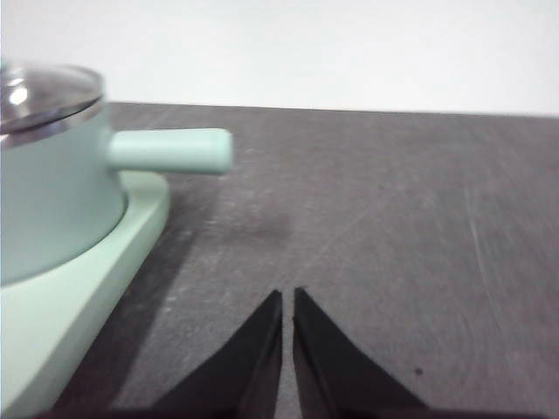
Could you tell me how far apart point [217, 173] and point [468, 223] really are?
[A] 5.2 inches
[B] 2.6 inches
[C] 10.3 inches
[D] 1.3 inches
Answer: [C]
closest to cam between point [364, 392] and point [217, 173]?
[A] point [364, 392]
[B] point [217, 173]
Answer: [A]
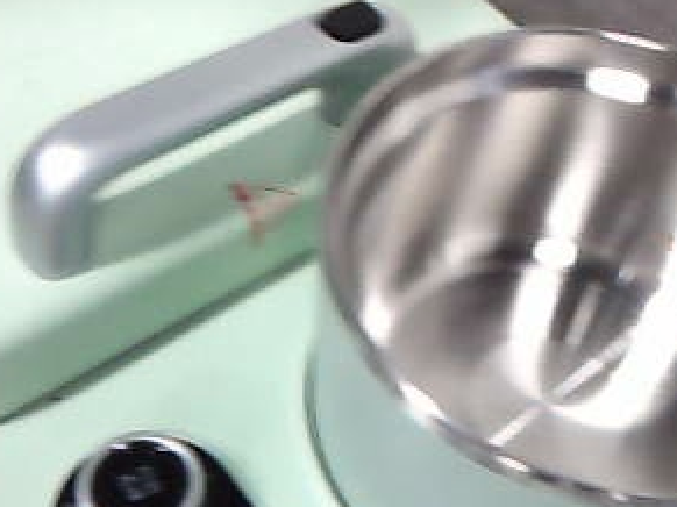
Could you tell me how far apart point [226, 59] and point [654, 1] really are?
[A] 27.9 inches
[B] 6.2 inches
[C] 13.2 inches
Answer: [C]
closest to cam between point [426, 194] and point [233, 38]?
[A] point [233, 38]
[B] point [426, 194]
Answer: [B]
